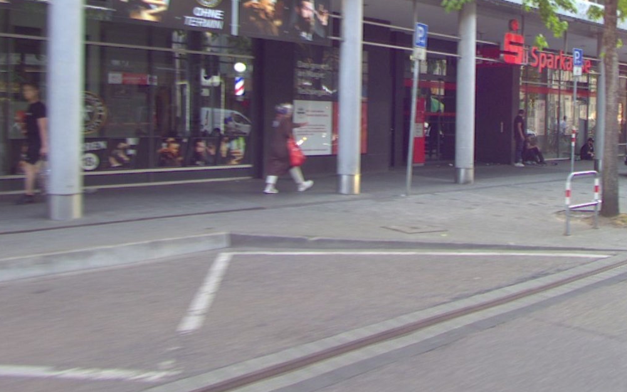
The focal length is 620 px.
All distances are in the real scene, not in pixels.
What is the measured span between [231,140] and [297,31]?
381 cm

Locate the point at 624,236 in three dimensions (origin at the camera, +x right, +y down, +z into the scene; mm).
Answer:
(4263, 528, 8419)

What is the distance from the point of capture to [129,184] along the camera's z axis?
40.2 feet

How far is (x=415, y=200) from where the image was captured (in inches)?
427

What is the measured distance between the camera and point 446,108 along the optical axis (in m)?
21.9

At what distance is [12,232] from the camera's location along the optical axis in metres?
7.37

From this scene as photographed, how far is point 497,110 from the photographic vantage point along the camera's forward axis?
20.2 meters

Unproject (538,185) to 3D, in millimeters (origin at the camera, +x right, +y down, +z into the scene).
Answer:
(4952, -209, 13496)

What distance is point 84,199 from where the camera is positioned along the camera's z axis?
999 cm

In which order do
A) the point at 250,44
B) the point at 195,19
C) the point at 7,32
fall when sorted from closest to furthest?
the point at 195,19
the point at 7,32
the point at 250,44

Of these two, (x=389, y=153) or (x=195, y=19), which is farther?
(x=389, y=153)

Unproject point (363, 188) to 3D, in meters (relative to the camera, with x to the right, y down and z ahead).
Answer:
(0.97, -0.14, 12.12)

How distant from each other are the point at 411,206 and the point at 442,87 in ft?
42.0

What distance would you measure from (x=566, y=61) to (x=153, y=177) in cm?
1091

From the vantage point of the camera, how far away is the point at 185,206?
9.61 metres

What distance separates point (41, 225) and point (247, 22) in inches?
167

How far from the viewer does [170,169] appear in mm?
12747

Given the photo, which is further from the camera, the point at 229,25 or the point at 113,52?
the point at 113,52

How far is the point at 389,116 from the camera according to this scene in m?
16.2

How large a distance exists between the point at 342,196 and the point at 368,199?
1.78 ft

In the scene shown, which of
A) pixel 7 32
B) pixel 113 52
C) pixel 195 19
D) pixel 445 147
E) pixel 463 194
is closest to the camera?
pixel 195 19

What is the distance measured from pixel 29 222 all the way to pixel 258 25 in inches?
172

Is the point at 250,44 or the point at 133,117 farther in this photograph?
the point at 133,117
